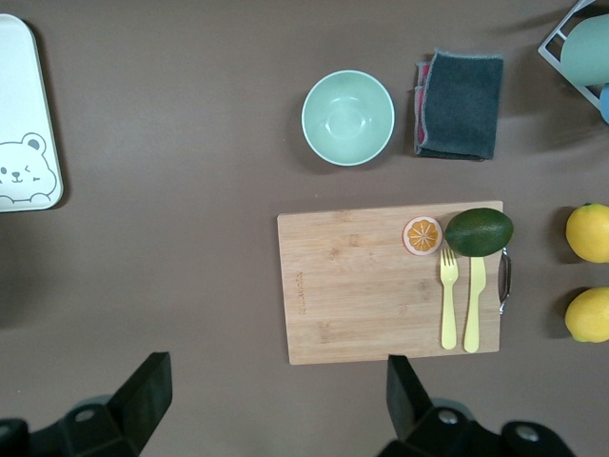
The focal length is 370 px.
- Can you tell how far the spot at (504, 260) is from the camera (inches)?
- 21.8 inches
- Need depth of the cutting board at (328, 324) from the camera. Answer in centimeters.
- 56.4 centimeters
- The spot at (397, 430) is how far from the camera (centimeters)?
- 13.2 centimeters
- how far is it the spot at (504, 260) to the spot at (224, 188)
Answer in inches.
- 17.1 inches
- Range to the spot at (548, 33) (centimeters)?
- 50.3 centimeters
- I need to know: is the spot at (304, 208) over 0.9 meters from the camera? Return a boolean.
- false
